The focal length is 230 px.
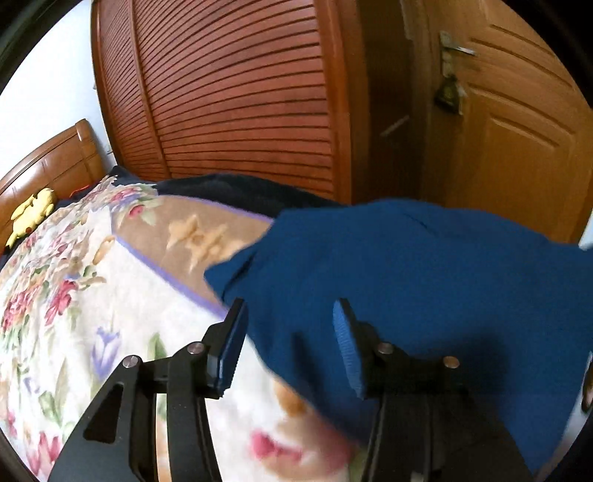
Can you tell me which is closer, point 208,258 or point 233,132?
point 208,258

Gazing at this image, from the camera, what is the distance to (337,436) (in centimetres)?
14.0

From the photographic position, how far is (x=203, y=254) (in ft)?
1.008

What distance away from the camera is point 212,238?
32.2cm

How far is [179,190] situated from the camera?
18.68 inches

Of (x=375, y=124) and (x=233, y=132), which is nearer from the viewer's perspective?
(x=375, y=124)

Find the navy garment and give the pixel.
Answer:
(426, 282)

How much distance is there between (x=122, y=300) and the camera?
287mm

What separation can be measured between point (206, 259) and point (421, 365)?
0.943 ft

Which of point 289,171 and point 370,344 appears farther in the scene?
point 289,171

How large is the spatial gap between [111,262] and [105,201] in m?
0.359

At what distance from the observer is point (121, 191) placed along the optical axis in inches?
21.92

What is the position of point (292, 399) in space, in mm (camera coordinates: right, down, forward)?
(2, 133, 171)

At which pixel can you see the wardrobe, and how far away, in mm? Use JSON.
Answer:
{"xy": [230, 96], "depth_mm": 388}

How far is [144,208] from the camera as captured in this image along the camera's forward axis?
1.394 ft

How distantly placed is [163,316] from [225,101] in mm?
432

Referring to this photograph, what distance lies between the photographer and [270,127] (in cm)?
39.8

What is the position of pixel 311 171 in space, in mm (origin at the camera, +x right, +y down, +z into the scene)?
(40, -146, 413)

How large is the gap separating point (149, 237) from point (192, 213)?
9.3cm
